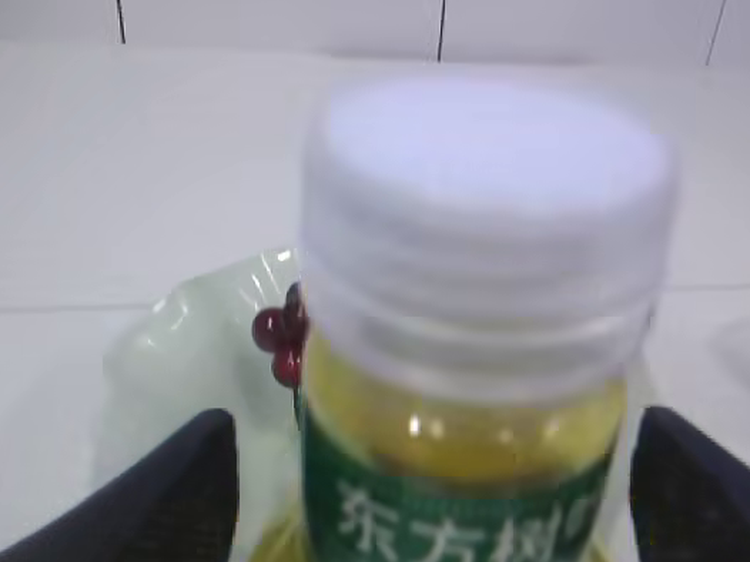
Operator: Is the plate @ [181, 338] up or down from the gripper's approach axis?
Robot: down
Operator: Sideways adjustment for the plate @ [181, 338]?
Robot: left by 10.6cm
